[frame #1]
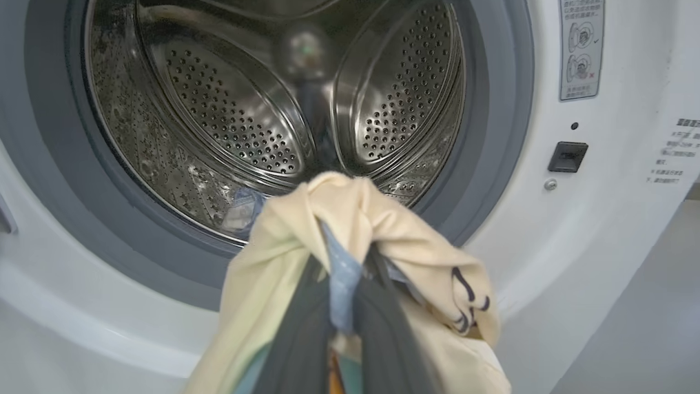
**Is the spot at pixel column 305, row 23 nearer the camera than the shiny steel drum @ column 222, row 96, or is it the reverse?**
The spot at pixel column 305, row 23.

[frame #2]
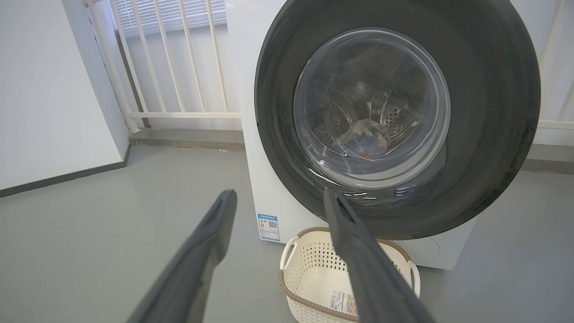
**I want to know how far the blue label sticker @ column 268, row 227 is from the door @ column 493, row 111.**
594 millimetres.

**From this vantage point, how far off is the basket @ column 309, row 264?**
609 millimetres.

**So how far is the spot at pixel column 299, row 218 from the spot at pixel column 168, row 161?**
1140 millimetres.

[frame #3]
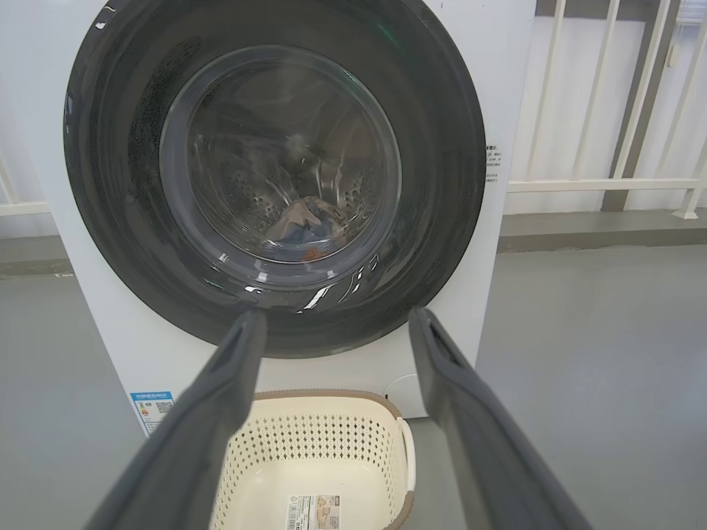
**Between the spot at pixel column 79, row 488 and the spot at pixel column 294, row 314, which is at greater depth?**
The spot at pixel column 79, row 488.

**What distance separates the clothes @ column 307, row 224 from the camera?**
488 millimetres.

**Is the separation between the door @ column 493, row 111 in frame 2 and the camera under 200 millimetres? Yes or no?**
No.

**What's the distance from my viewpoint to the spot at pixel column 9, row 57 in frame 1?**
159 millimetres.

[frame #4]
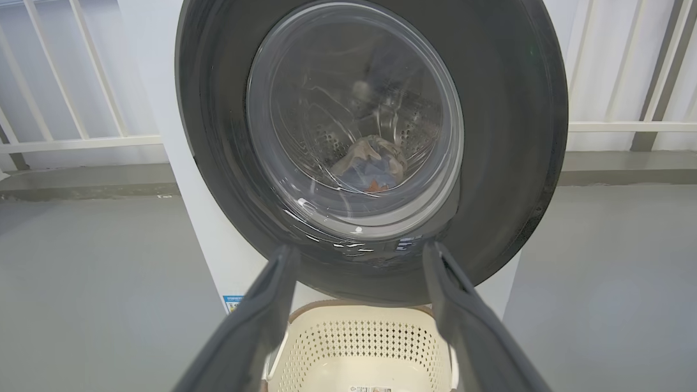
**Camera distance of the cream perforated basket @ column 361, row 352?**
599 millimetres.

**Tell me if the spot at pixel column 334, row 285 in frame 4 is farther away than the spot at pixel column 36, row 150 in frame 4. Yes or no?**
No.

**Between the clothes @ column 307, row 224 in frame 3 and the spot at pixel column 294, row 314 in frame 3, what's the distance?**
123 millimetres.

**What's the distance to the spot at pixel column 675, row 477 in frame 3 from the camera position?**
537 millimetres.

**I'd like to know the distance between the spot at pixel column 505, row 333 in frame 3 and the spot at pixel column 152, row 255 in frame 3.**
785 millimetres.

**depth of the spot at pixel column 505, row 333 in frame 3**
885 millimetres.

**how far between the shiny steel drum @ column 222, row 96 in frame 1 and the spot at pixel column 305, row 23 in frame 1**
177 millimetres.

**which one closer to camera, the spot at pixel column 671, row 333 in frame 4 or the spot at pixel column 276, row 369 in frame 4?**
The spot at pixel column 276, row 369 in frame 4.

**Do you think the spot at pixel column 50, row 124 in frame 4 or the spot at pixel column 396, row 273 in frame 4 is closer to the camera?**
The spot at pixel column 396, row 273 in frame 4.

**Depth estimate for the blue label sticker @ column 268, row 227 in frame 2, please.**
679 millimetres.

